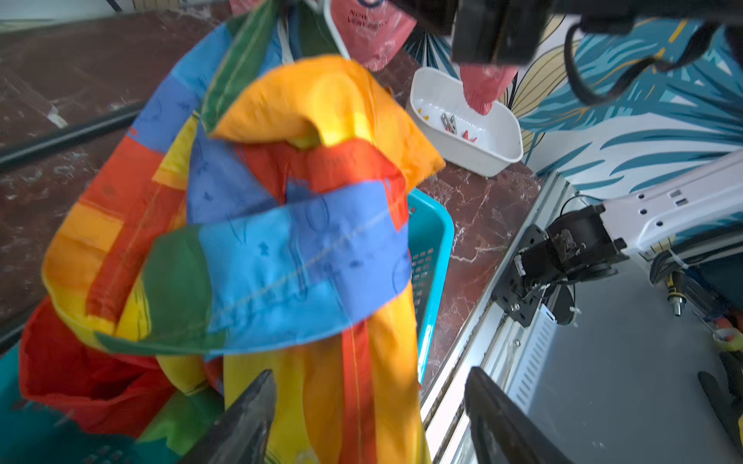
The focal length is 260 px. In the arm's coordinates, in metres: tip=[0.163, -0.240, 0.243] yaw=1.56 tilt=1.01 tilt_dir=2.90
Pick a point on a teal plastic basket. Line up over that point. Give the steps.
Teal plastic basket: at (429, 224)
Where the gripper would land: (363, 378)
Error right in the image: about 0.129 m
Error up in the image: about 0.162 m
Image right, in the arm's axes = (cos(yaw), sin(yaw)) = (cos(1.56), sin(1.56)) = (0.011, 1.000)
Image up, in the arm's axes = (-sin(yaw), cos(yaw)) = (-1.000, 0.011)
Move = error right * image right + error up * image up = 0.129 * (0.011, 1.000) + 0.162 * (-1.000, 0.011) = (-0.161, 0.131) m
New position = tip + move = (0.163, -0.240) + (-0.161, 0.131) = (0.002, -0.109) m
Distance to move = sqrt((-0.161)^2 + 0.131^2) = 0.208 m
Lined up already (within 0.02 m)? 0.208 >= 0.02, so no
